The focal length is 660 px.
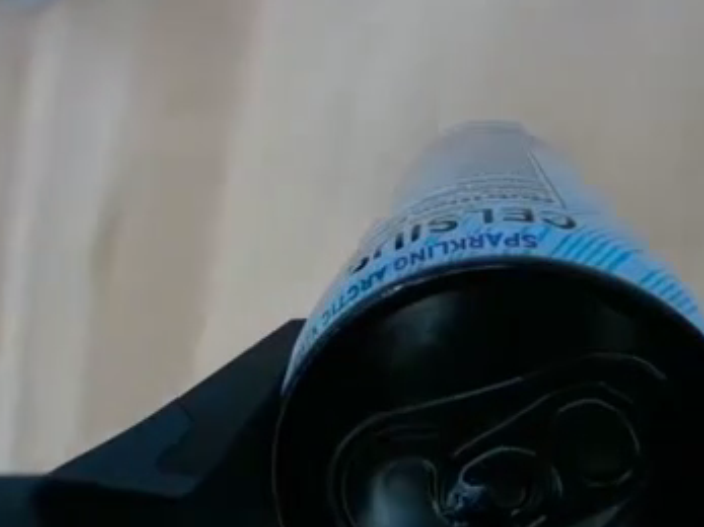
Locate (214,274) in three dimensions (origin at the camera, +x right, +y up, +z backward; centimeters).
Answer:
(-5.6, -0.4, -27.4)

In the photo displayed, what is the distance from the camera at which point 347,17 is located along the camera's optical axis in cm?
24.6

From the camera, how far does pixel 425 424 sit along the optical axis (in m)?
0.072

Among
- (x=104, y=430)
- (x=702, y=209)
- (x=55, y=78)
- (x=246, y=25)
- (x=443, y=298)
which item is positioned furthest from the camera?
(x=104, y=430)

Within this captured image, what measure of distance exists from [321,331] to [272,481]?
0.019 m

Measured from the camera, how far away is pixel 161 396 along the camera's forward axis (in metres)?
0.289

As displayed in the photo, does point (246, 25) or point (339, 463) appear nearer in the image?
point (339, 463)

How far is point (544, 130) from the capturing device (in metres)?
0.238

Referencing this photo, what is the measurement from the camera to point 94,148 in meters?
0.276

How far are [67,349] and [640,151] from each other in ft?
0.817

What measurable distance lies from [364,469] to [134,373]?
9.31 inches

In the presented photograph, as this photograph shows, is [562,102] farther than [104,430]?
No

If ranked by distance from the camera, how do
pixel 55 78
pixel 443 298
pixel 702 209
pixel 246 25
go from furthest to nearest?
1. pixel 55 78
2. pixel 246 25
3. pixel 702 209
4. pixel 443 298

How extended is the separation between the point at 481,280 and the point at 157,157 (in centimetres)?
22.7

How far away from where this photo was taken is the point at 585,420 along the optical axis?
70mm

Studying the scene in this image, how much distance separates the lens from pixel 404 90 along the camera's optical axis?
0.808 feet

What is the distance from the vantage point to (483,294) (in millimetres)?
70

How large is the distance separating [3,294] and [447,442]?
27.7cm

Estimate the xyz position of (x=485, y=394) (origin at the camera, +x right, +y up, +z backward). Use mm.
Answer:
(15, -14, -71)

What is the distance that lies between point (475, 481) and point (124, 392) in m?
0.248

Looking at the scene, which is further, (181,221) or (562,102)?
(181,221)

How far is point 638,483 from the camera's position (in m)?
0.071

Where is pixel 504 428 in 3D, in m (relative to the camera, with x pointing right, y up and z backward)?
(0.017, -0.018, -0.071)
